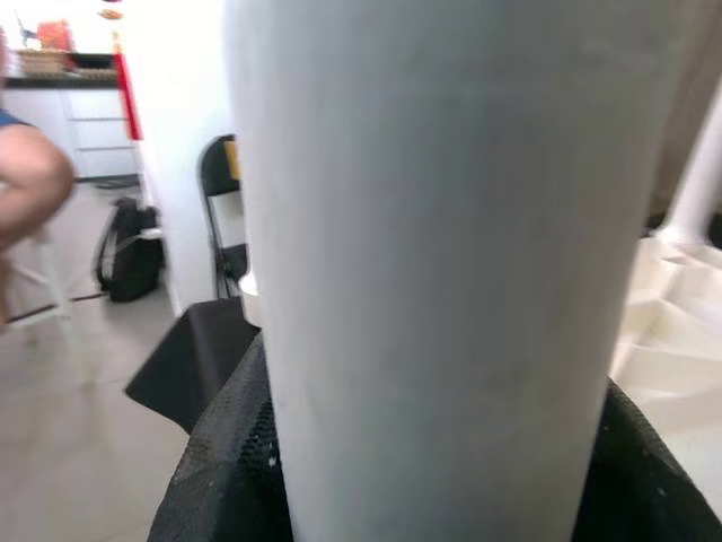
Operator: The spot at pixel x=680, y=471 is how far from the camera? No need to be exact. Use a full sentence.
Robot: Measured from the camera, the spot at pixel x=680, y=471 is 6cm away.
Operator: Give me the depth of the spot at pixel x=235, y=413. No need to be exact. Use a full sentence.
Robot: The spot at pixel x=235, y=413 has a depth from the camera of 6cm.
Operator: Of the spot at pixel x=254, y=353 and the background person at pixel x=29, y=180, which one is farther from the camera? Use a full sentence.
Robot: From the camera's viewpoint, the farther of the background person at pixel x=29, y=180 and the spot at pixel x=254, y=353 is the background person at pixel x=29, y=180.
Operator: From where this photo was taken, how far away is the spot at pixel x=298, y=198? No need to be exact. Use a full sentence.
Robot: From where the picture was taken, the spot at pixel x=298, y=198 is about 5cm away.
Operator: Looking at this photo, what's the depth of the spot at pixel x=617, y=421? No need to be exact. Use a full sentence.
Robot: The spot at pixel x=617, y=421 has a depth from the camera of 7cm.
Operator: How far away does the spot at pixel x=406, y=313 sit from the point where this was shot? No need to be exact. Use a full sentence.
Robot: The distance from the camera to the spot at pixel x=406, y=313 comes out to 5cm.
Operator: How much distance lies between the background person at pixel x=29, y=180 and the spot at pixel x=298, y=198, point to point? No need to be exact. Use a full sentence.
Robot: From the background person at pixel x=29, y=180 to the spot at pixel x=298, y=198 it is 113cm.
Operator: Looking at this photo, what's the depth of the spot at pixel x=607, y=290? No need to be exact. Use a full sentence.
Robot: The depth at the spot at pixel x=607, y=290 is 5cm.
